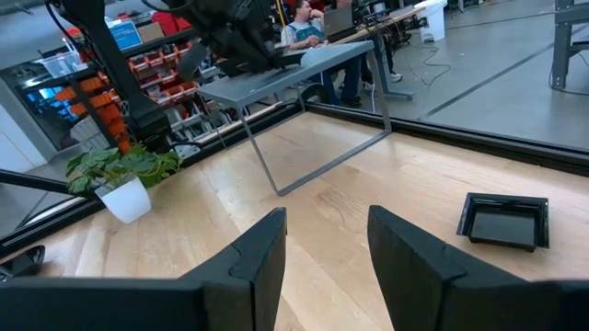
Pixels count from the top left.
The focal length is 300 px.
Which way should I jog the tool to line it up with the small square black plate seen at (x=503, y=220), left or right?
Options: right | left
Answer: right
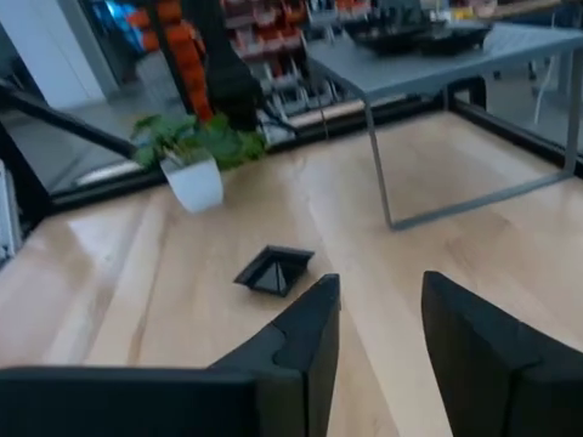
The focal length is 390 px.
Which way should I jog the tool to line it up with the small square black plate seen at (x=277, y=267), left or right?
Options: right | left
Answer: left
